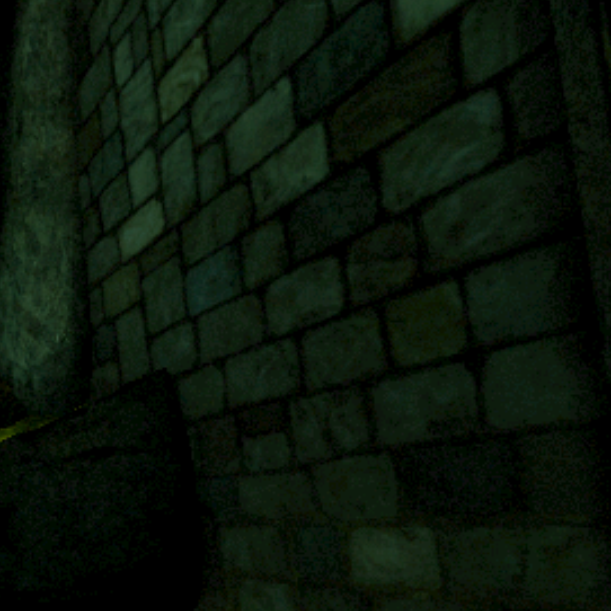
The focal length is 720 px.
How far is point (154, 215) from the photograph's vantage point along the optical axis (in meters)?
6.93

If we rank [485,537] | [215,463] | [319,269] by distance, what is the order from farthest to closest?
[215,463]
[319,269]
[485,537]

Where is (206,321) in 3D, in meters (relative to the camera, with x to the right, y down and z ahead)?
(-0.84, 0.16, 6.15)

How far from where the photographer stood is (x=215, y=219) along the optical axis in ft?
19.8

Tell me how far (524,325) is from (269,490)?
258 centimetres

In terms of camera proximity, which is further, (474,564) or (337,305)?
(337,305)

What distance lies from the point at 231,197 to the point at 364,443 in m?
2.35

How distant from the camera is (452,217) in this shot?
158 inches

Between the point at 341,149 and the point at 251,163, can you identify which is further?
the point at 251,163

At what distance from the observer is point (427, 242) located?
4140mm

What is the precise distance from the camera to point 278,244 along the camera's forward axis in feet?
17.4

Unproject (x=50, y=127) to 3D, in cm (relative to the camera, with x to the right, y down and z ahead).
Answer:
(-296, -201, 877)

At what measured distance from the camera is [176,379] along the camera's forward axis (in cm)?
659

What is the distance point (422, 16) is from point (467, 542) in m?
2.87

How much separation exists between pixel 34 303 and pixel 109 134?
96.7 inches

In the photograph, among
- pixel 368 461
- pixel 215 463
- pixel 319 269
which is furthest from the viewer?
pixel 215 463

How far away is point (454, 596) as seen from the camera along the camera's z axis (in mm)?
3874

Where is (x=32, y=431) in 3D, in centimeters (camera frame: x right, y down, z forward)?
(-261, 122, 677)

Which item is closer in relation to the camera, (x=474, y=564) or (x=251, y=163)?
(x=474, y=564)

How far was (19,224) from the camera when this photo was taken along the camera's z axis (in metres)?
9.32

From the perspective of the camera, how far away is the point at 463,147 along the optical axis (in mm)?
3960

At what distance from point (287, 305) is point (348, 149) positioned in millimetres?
1149

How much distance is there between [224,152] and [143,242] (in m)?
1.65
